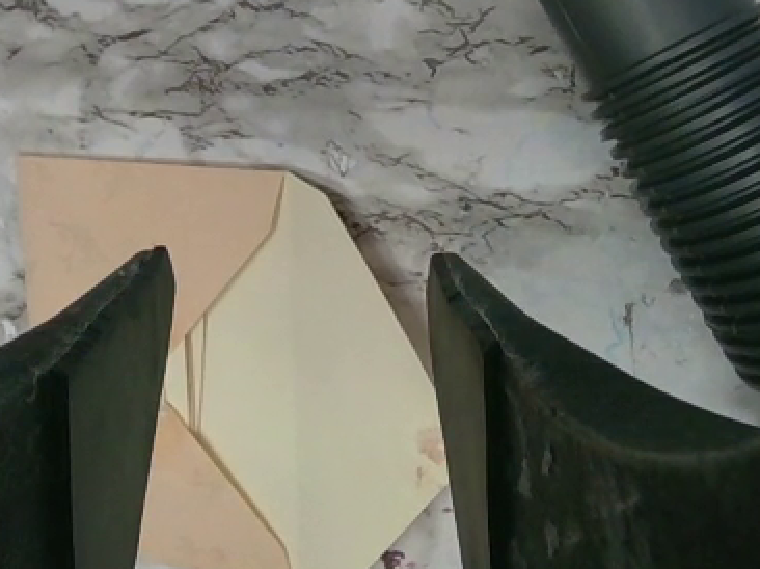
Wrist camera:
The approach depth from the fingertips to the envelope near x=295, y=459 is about 25 mm.
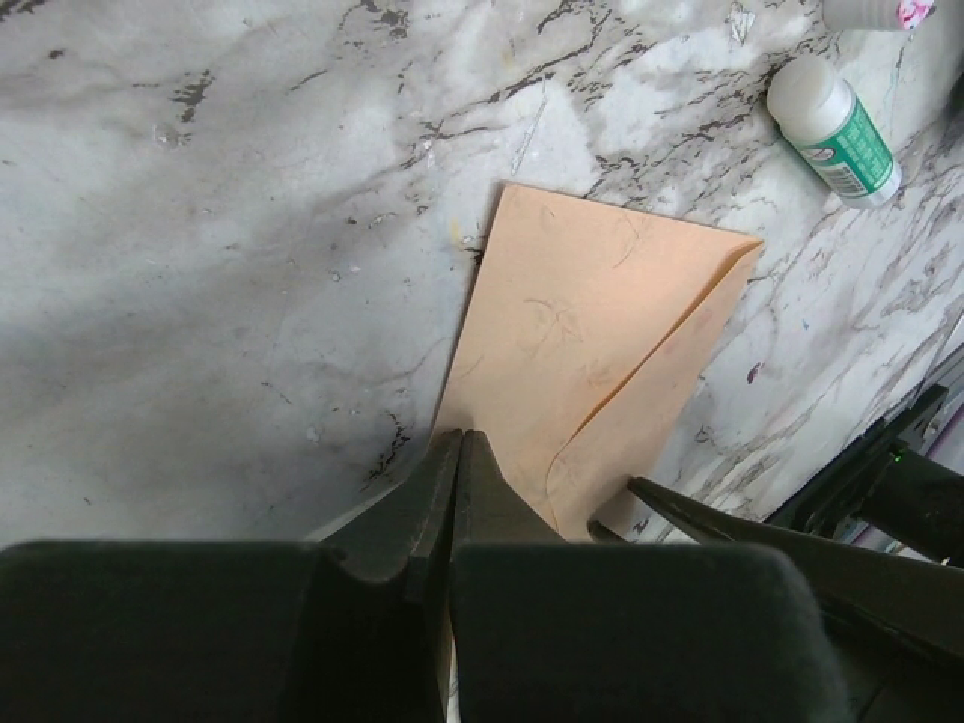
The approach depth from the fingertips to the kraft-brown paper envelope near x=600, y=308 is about 36 mm.
